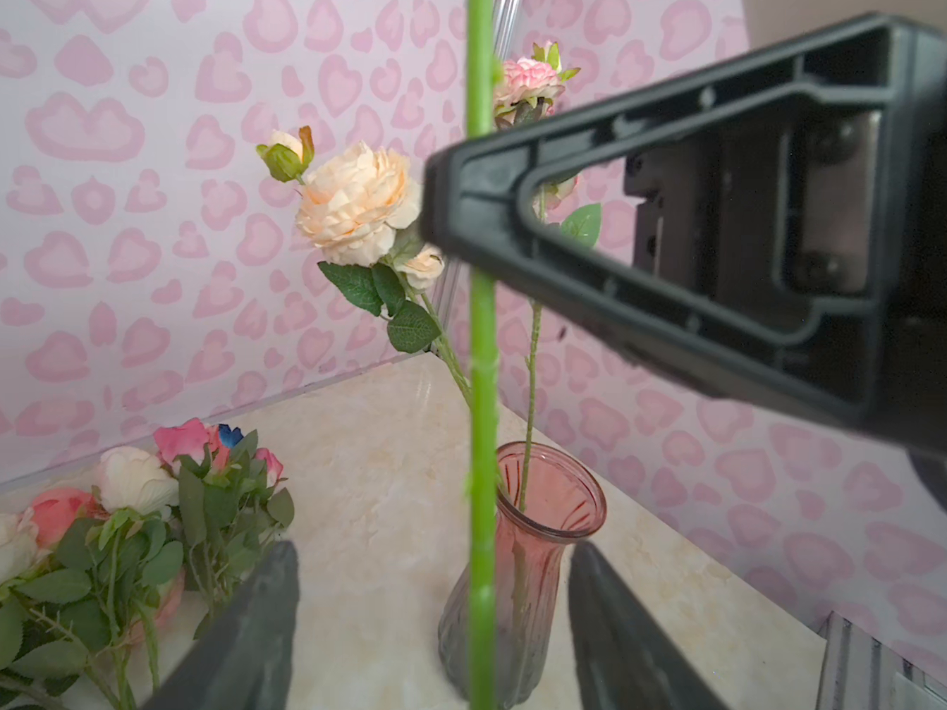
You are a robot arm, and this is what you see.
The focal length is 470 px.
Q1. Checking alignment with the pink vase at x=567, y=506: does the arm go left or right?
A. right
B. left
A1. A

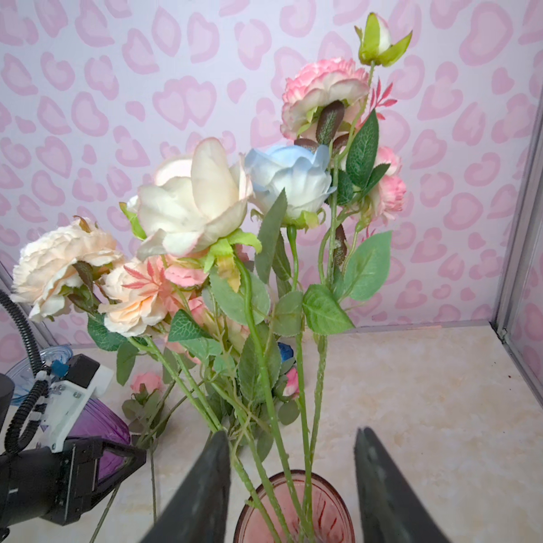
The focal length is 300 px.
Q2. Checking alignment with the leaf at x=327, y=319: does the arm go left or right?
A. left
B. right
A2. B

